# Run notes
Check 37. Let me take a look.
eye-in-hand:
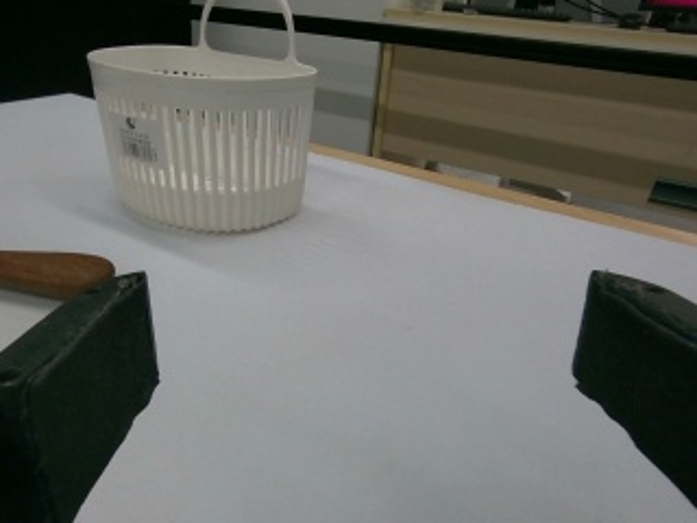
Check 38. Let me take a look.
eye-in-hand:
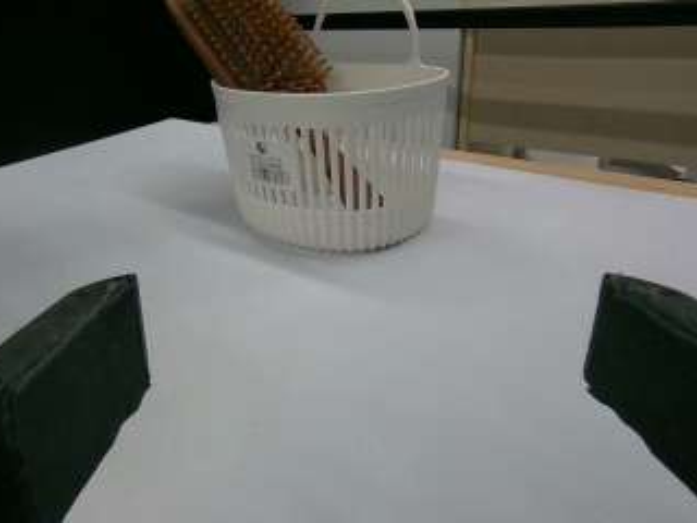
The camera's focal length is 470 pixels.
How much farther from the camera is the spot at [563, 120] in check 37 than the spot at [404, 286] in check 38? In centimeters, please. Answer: 102.3 cm
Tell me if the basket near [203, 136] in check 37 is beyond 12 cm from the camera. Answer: yes
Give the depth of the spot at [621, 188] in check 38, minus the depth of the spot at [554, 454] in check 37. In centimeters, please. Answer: 20.5 cm
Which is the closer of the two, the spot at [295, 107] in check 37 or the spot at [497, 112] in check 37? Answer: the spot at [295, 107] in check 37
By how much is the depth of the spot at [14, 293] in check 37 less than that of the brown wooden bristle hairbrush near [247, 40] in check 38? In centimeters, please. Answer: 8.2 cm
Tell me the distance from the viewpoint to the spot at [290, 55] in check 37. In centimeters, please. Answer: 33.4 cm
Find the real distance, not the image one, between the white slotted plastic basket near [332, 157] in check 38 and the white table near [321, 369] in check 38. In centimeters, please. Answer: 12.3 cm
